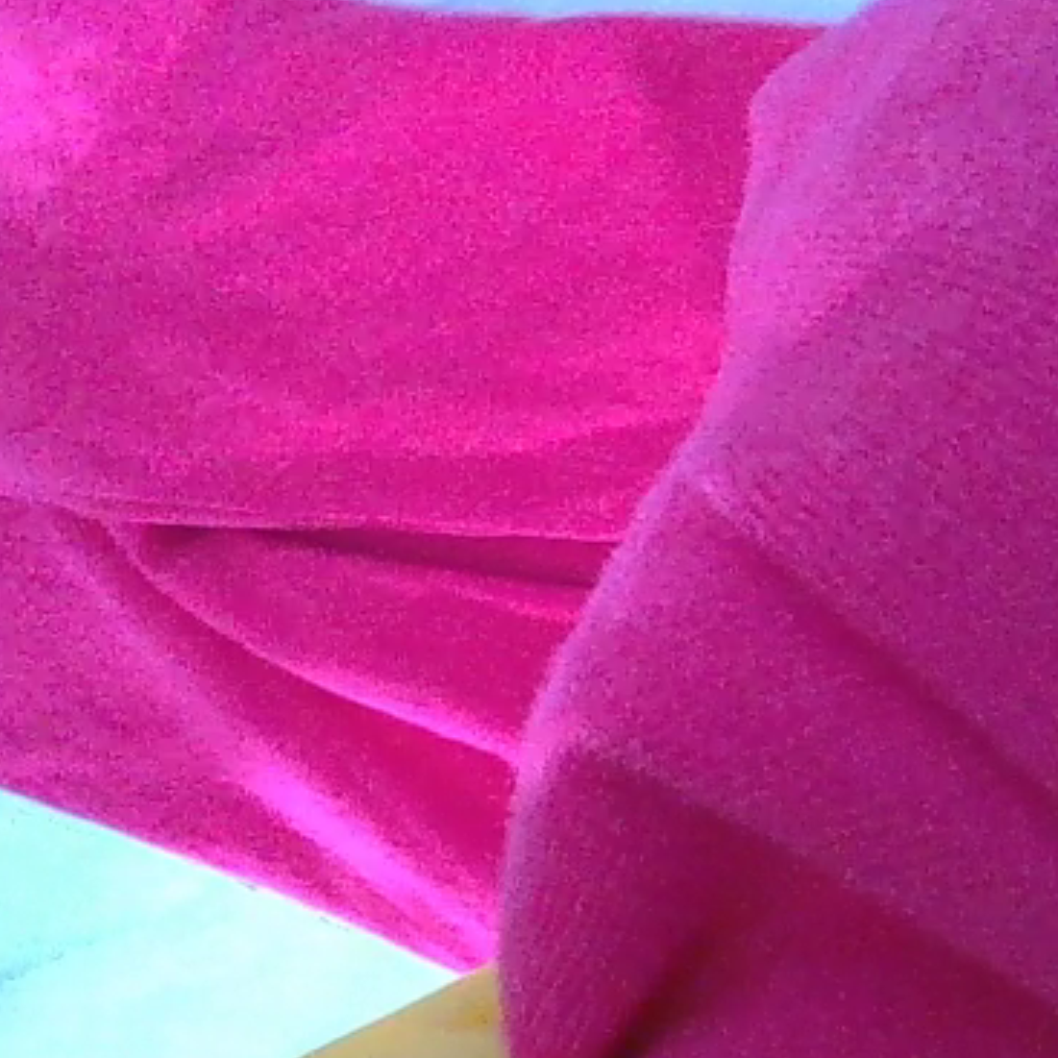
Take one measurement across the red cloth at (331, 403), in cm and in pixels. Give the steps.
Physical size ≈ 21.7 cm
Edge pixels: (287, 893), (368, 6)
Apparent size = √((368 − 287)² + (893 − 6)²) = 891 px
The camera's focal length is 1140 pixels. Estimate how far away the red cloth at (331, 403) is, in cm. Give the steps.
Distance from the camera = focal length × physical size ÷ apparent size = 1140 × 21.7 ÷ 891 = 27.8 cm
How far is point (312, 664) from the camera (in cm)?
27.5
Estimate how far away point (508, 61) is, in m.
0.248
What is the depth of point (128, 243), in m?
0.280
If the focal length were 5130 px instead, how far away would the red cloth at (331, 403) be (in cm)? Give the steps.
Distance from the camera = focal length × physical size ÷ apparent size = 5130 × 21.7 ÷ 891 = 124.9 cm
